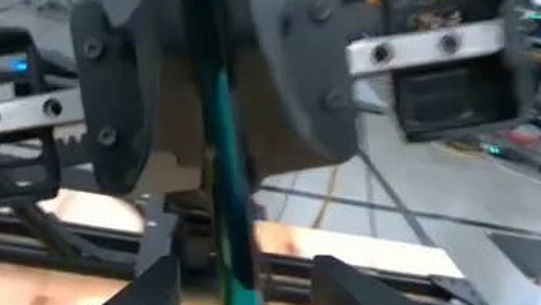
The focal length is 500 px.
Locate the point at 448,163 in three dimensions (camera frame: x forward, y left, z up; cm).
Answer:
(394.2, -132.2, -8.9)

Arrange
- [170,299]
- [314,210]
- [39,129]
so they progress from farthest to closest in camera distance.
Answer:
[314,210], [39,129], [170,299]

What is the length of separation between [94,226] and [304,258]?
274mm

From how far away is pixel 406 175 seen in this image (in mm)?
3486

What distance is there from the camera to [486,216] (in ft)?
10.406

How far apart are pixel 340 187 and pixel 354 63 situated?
2908mm

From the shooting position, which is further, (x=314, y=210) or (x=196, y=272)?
(x=314, y=210)

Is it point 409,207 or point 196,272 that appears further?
point 409,207

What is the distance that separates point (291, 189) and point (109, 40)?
2.721 m

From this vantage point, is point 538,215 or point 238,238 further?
point 538,215

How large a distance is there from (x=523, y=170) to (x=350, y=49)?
14.834 feet

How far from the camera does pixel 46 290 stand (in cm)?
48.9

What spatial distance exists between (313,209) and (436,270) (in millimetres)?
1947

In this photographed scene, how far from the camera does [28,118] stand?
146mm

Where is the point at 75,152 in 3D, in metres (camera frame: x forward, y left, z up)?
(0.154, 0.063, 0.000)

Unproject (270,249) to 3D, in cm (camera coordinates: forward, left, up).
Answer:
(66.8, 0.1, -13.0)

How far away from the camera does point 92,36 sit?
13.3cm

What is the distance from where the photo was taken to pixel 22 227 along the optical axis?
54.4cm

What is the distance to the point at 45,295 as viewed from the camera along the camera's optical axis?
0.484 metres

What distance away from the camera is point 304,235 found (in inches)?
28.79

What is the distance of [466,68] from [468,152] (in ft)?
14.506

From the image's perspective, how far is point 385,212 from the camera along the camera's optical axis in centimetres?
285.9

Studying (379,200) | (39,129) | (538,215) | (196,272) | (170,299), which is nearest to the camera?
(170,299)
